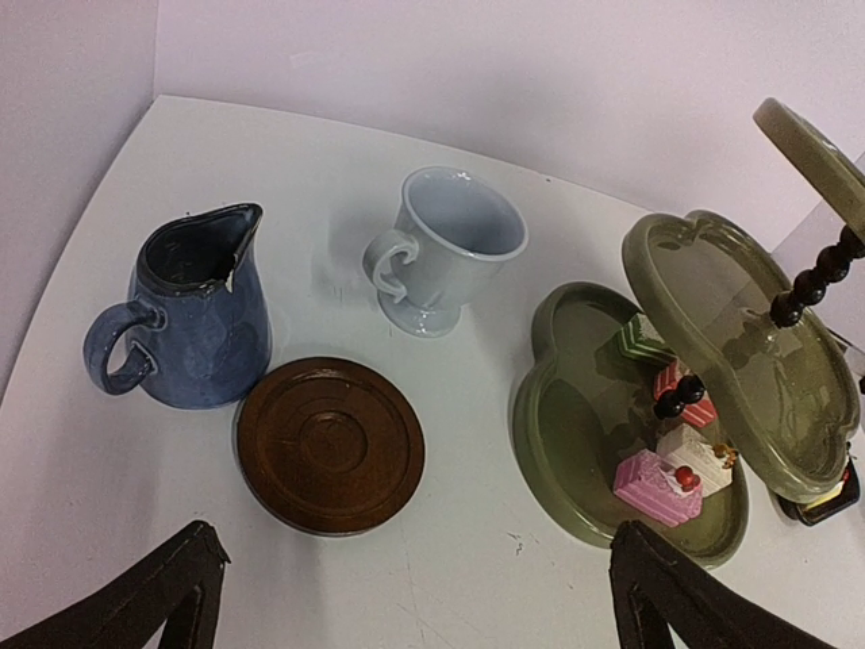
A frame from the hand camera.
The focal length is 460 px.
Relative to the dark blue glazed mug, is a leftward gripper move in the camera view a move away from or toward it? toward
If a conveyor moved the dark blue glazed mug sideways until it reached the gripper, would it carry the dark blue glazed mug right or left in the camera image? right
